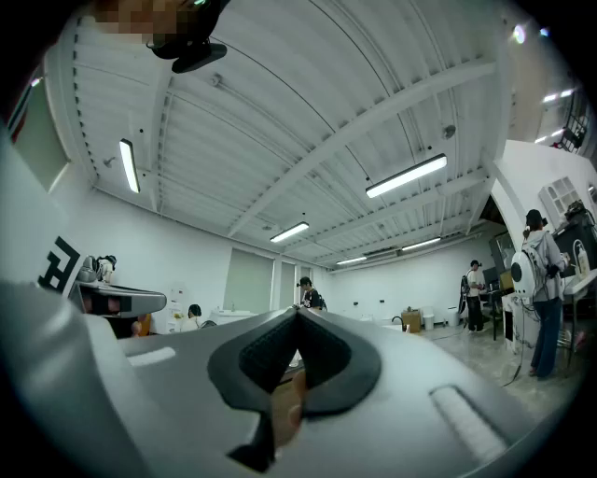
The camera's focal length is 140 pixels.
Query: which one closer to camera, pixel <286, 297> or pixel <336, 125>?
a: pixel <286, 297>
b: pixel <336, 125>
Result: b
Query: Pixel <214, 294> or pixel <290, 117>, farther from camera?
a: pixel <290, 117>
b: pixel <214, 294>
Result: b
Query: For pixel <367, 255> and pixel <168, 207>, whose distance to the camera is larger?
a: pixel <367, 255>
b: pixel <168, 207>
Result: a
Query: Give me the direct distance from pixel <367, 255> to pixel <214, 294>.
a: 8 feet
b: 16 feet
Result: b
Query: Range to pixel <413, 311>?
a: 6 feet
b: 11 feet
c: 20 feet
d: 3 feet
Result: b
